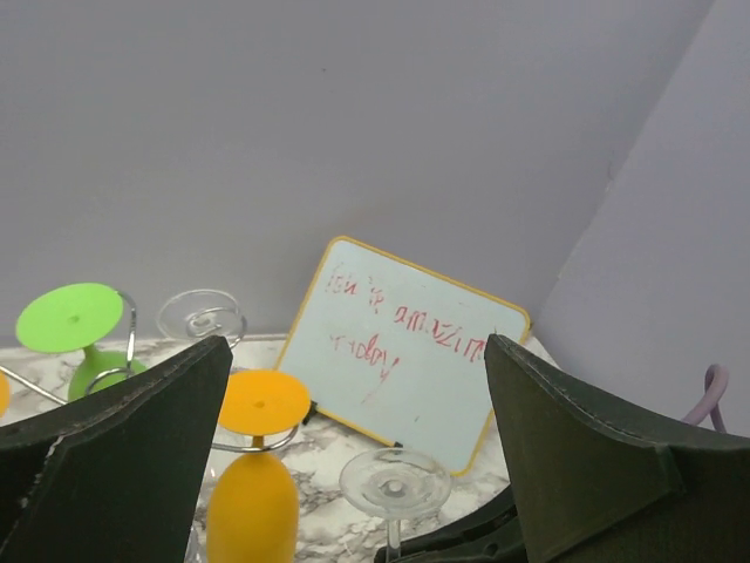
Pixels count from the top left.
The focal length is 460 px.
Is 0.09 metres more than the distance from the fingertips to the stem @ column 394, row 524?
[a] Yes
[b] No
b

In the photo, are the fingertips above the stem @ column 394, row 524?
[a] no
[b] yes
b

